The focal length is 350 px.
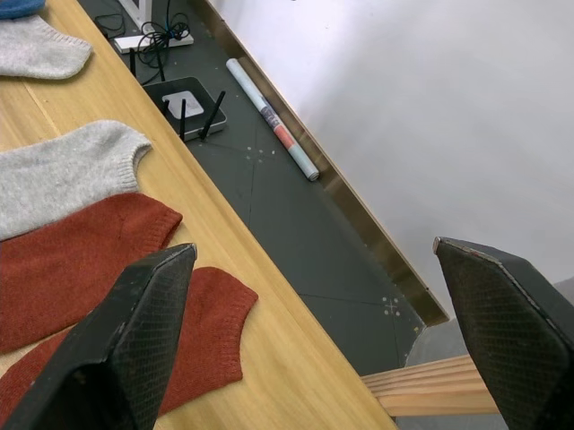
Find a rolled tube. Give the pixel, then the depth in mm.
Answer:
(272, 120), 1297 mm

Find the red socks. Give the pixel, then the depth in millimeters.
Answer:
[76, 267], 245 millimeters

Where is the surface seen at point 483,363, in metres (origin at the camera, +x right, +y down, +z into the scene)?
(0.046, 0.035, 0.080)

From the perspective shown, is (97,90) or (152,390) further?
(97,90)

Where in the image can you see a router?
[186,103]

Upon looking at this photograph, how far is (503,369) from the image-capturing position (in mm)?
73

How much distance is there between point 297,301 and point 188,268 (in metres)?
0.214

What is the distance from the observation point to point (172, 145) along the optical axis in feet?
1.157

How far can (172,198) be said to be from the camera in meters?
0.319

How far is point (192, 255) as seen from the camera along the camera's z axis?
10.3cm

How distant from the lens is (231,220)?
326 mm

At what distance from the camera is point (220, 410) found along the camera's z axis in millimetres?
236

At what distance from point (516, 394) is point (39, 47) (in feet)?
1.490

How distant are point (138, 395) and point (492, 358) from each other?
74 mm

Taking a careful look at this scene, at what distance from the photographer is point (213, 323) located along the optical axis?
0.262 m

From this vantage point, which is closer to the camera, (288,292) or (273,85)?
(288,292)

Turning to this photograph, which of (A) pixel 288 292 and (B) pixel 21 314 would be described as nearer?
(B) pixel 21 314

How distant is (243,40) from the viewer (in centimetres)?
130.1

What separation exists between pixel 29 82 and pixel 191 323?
0.285 metres

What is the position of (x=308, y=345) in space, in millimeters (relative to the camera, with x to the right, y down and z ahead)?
(18, 108, 284)
